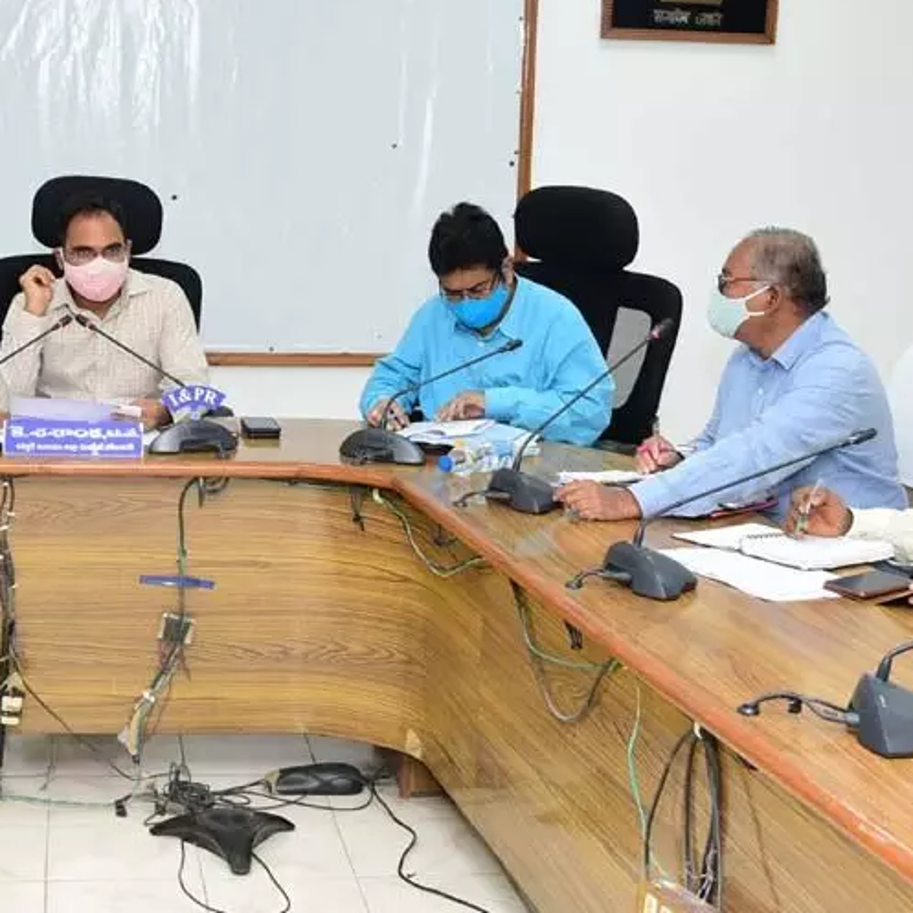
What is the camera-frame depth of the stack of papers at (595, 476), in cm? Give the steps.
Edge pixels: (557, 476), (643, 476)
Real size across the line of sight ≈ 15.8 cm
Apparent size = 643 − 557 = 86 px
Focal length ≈ 1430 px
Depth = focal length × real size / apparent size = 1430 × 15.8 / 86 = 262.7 cm
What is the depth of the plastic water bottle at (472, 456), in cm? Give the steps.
Edge pixels: (439, 458), (513, 458)
Real size across the line of sight ≈ 14.4 cm
Apparent size = 513 − 439 = 74 px
Depth = focal length × real size / apparent size = 1430 × 14.4 / 74 = 278.3 cm
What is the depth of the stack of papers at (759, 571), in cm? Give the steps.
Edge pixels: (664, 554), (834, 594)
Real size across the line of sight ≈ 24.5 cm
Apparent size = √((834 − 664)² + (594 − 554)²) = 175 px
Depth = focal length × real size / apparent size = 1430 × 24.5 / 175 = 200.2 cm
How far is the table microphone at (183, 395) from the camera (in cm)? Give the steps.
Edge pixels: (69, 318), (227, 407)
Real size across the line of sight ≈ 37.4 cm
Apparent size = √((227 − 69)² + (407 − 318)²) = 181 px
Depth = focal length × real size / apparent size = 1430 × 37.4 / 181 = 295.5 cm
